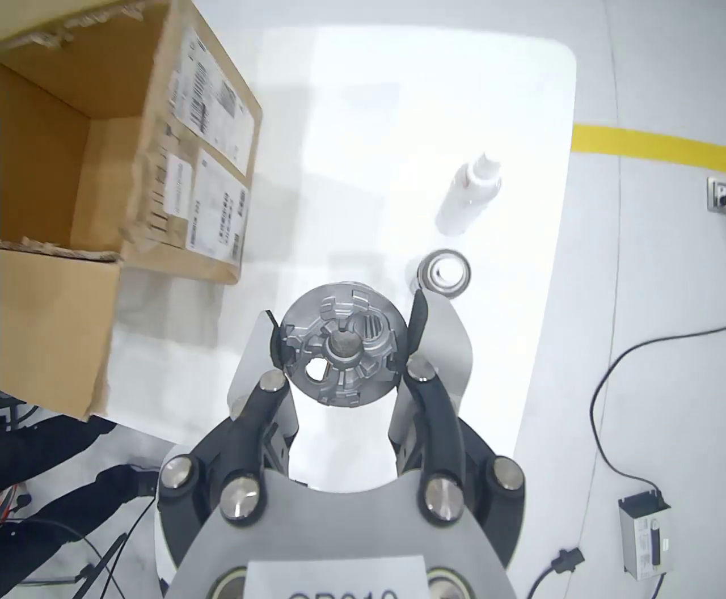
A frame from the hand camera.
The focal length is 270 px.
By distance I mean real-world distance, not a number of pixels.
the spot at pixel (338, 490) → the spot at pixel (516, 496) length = 33 centimeters
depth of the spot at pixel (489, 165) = 19 centimeters
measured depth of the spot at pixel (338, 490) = 33 centimeters
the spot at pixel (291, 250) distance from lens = 35 centimeters
